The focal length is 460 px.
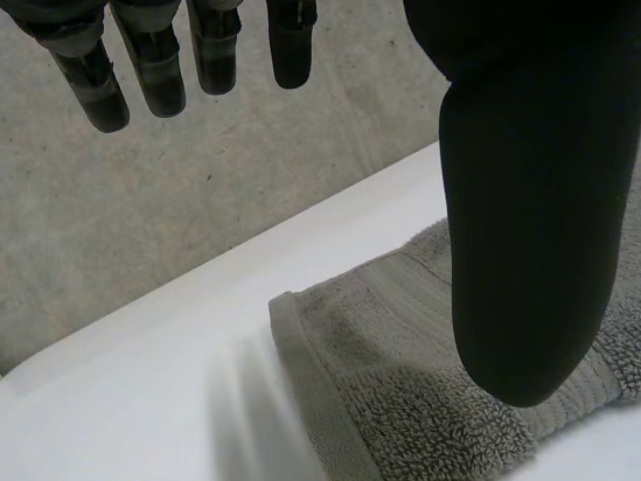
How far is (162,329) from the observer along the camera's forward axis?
494 millimetres

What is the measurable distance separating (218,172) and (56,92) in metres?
0.211

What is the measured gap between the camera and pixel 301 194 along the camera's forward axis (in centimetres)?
65.3

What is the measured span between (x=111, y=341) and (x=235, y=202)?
23.7cm

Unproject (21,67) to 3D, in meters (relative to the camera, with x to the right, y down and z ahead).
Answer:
(-0.348, -0.202, 0.528)

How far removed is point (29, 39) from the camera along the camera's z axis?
0.526 m

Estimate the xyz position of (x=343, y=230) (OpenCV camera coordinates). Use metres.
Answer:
(0.028, -0.012, 0.560)

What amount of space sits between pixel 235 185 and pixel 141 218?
0.429ft

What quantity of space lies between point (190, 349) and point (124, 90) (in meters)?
0.338

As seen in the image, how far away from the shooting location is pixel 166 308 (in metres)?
0.543

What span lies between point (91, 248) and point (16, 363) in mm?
182

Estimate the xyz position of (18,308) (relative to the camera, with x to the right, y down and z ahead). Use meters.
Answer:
(-0.392, 0.088, 0.575)

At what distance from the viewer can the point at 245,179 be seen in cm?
62.6

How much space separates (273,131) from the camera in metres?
0.625

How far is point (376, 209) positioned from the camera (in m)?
0.579

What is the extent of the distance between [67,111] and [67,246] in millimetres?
168

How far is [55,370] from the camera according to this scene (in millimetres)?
507

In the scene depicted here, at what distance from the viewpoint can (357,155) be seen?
66.5cm
